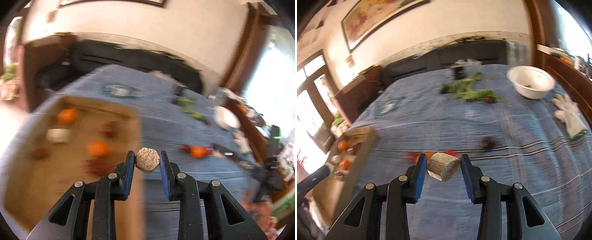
<question>Estimate depth: the white bowl at (531, 85). No need to be exact. Reply in plain English.</question>
<answer>That's 263 mm.</answer>
<question>Depth reading at the dark round fruit at (487, 143)? No need to be exact. Reply in plain English.</question>
<answer>Depth: 175 mm.</answer>
<question>distance from camera to the blue bedspread at (518, 166)? No need to be exact. Reply in plain English.</question>
<answer>Depth: 143 mm.</answer>
<question>Which object, the surface at (406, 119) or the beige cut chunk at (443, 168), has more distance to the camera? Reply in plain English.</question>
<answer>Looks like the surface at (406, 119).</answer>
